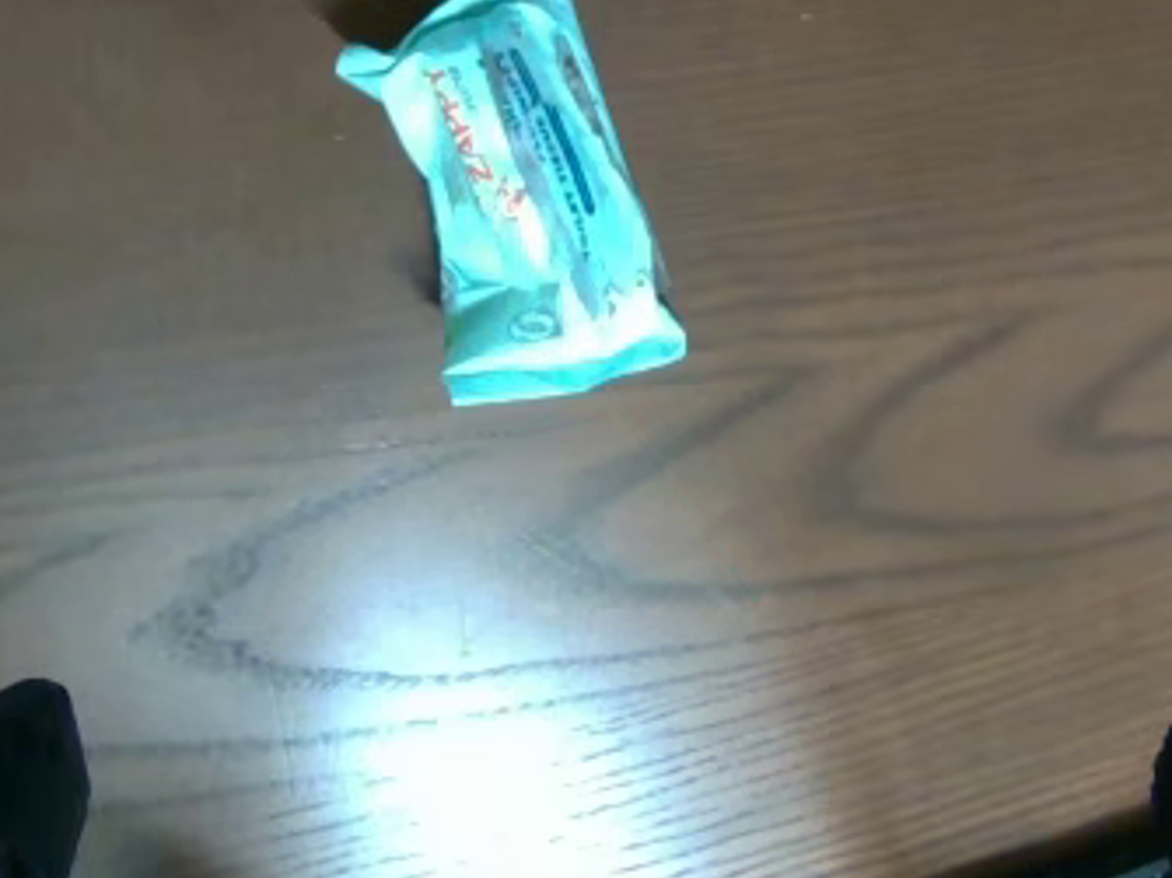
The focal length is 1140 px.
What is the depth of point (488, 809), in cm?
36.7
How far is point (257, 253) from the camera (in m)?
0.329
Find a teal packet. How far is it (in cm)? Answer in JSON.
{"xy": [561, 323], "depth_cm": 31.4}
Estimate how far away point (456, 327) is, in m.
0.317
